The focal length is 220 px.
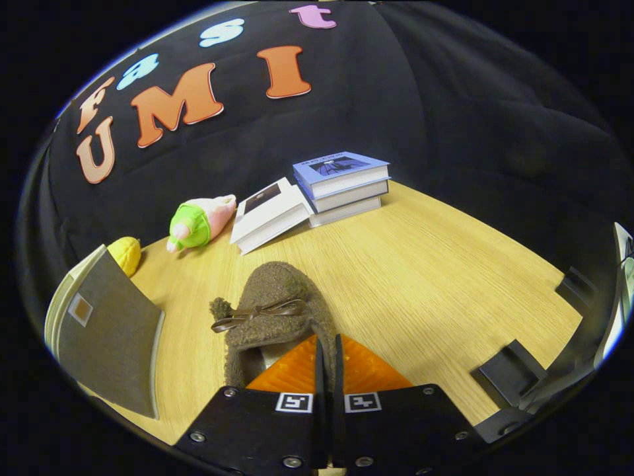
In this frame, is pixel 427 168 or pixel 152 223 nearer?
pixel 152 223

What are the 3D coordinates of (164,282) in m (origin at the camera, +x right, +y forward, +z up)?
(-0.346, 0.389, -0.109)

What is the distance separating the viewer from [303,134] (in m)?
0.698

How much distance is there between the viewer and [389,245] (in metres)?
0.311

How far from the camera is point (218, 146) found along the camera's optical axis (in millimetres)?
640

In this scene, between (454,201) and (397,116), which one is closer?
(397,116)

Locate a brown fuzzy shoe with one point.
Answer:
[271,311]

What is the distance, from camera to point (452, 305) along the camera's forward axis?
0.609 feet

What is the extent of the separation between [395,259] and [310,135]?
0.640m

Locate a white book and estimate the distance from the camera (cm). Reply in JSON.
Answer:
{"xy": [268, 215], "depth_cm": 41.2}

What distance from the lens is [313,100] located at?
2.073 feet

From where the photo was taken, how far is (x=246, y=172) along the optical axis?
28.30 inches

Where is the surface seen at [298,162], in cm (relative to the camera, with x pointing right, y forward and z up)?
(-6.9, 75.0, 31.9)

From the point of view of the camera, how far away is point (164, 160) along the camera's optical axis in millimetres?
598

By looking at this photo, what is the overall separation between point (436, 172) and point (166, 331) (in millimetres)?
1031

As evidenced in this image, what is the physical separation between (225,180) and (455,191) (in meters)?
0.895

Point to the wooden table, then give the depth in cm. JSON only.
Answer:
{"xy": [430, 278], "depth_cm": 22.9}

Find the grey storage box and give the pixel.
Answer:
[109,336]

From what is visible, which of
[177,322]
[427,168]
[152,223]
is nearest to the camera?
[177,322]

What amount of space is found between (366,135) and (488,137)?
1.550 ft

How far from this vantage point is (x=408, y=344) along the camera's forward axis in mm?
165
